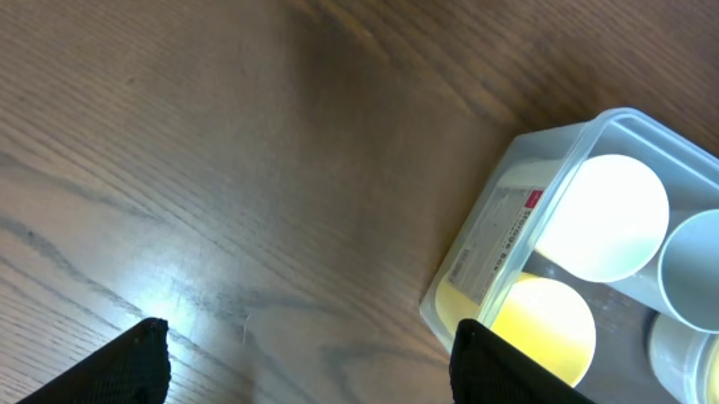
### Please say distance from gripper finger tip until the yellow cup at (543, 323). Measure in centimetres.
22.0

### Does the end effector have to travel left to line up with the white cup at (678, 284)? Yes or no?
No

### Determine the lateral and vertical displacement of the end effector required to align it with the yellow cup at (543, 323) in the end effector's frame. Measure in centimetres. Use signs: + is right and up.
[14.4, -11.2]

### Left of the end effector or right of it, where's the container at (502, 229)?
right

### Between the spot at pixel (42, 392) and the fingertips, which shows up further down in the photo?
The spot at pixel (42, 392)

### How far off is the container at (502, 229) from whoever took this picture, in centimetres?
27.0

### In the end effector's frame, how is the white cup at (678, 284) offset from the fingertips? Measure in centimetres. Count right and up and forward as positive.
[23.5, -9.8, 14.3]

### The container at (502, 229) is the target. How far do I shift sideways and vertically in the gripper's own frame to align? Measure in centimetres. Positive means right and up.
[12.5, -6.9]

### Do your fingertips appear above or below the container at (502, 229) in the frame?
Below

